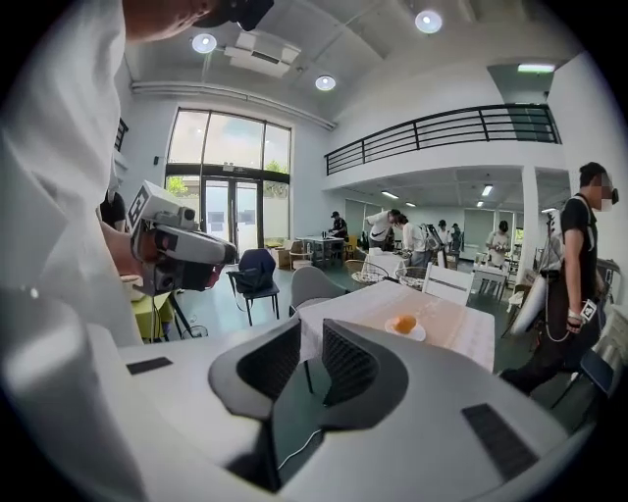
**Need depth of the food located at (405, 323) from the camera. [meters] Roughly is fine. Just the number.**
0.4

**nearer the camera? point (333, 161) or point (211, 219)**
point (211, 219)

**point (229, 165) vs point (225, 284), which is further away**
point (229, 165)

